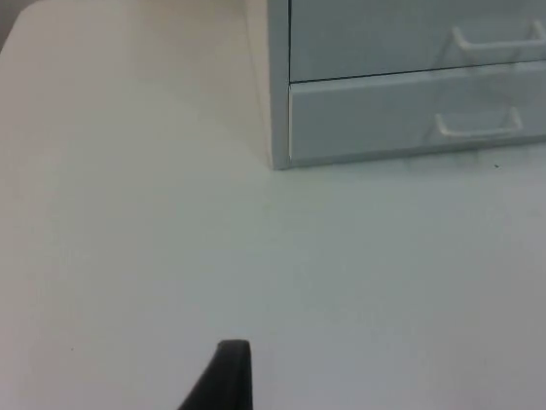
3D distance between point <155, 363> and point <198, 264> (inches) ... 3.4
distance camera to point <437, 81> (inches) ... 18.8
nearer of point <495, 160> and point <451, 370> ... point <451, 370>
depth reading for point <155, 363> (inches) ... 16.3
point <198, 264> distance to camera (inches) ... 18.5
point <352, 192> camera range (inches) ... 20.4
